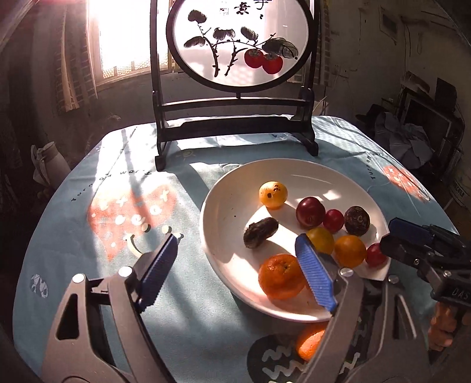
Ignore everything else; how wide is the dark brown fruit located at (260, 232)?
2.4 cm wide.
I'd like the real length of the dark brown fruit located at (260, 232), please.
About 4.4 cm, I think.
Guess how far the dark brown fruit located at (260, 232) is from the lens.
It's 18.5 cm away.
In this picture, how far from the camera is the round painted screen located at (239, 44)?
I'd estimate 28.1 cm.
Which one is more distant from the lens: the wide plate located at (235, 206) or the pale blue tablecloth located at (176, 294)?
The wide plate.
